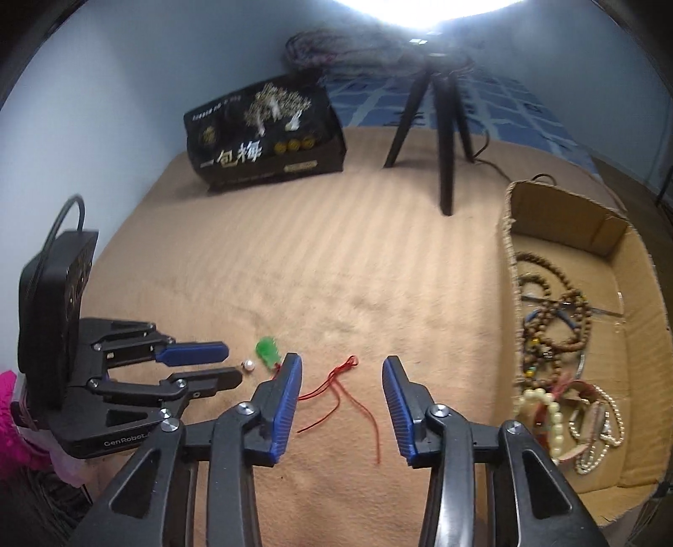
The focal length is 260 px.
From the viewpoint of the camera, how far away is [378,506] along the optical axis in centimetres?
12.8

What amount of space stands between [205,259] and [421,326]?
0.845 feet

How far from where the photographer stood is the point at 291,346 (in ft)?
0.674

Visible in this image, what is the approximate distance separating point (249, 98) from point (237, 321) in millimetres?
291

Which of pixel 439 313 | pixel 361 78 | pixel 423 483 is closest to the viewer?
pixel 423 483

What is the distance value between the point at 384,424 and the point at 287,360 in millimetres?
93

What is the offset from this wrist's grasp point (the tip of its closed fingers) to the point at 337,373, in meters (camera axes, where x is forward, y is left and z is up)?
(0.056, 0.003, -0.023)

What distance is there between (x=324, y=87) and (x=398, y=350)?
12.30 inches

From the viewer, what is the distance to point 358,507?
0.426ft

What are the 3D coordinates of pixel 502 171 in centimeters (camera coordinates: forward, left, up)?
(28.2, -23.1, 17.1)

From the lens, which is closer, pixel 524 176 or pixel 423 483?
pixel 423 483

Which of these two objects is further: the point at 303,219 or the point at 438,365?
the point at 303,219

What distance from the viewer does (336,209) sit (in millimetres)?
289

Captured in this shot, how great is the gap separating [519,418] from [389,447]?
0.313 ft

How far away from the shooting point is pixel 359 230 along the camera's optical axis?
26.2 cm

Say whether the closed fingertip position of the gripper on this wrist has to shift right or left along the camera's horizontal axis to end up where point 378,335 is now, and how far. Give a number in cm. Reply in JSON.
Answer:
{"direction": "right", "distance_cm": 2.9}

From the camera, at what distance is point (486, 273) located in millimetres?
206

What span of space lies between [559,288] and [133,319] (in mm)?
483

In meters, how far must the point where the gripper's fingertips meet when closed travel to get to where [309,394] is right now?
0.066

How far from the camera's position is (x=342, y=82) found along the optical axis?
2.365 feet

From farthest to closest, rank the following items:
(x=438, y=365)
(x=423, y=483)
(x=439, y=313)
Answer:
(x=439, y=313) > (x=438, y=365) > (x=423, y=483)

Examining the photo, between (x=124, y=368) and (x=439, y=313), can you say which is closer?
(x=439, y=313)

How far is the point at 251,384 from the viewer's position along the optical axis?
19.3 centimetres

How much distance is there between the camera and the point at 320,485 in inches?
5.62

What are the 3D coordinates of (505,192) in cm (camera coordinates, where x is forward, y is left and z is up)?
(26.0, -21.0, 12.7)

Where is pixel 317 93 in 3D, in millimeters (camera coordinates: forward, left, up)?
(256, 28, 251)

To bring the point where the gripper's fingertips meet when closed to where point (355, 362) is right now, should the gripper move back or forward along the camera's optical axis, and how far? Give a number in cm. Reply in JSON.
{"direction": "forward", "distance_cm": 5.7}
